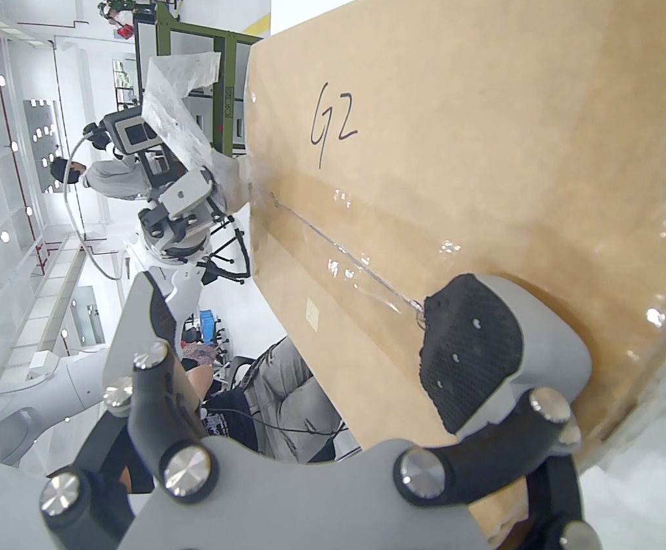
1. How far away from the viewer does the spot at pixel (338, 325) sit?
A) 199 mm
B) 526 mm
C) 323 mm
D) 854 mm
A
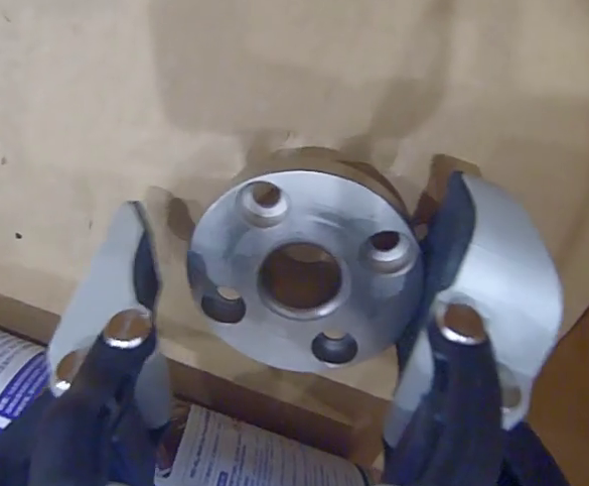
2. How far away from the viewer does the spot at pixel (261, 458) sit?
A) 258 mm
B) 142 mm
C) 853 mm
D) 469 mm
B
